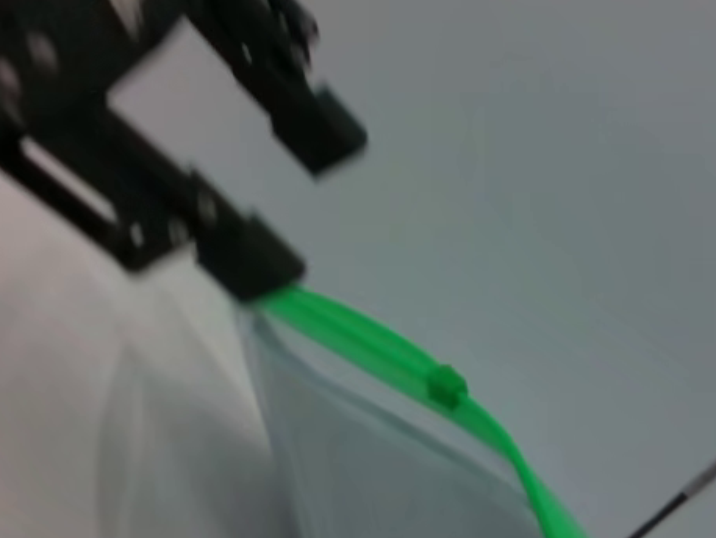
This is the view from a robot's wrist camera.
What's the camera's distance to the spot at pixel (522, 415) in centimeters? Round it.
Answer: Approx. 47 cm.
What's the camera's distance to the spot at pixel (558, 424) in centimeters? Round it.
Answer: Approx. 46 cm.
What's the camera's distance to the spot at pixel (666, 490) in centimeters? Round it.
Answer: Approx. 44 cm.
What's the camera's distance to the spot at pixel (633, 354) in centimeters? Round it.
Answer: Approx. 44 cm.
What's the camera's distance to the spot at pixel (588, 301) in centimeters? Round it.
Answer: Approx. 45 cm.
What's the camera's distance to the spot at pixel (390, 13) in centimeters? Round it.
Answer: Approx. 48 cm.
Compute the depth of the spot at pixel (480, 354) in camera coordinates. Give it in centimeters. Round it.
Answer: Approx. 48 cm.
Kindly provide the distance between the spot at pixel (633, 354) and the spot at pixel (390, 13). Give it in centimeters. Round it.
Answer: Approx. 21 cm.
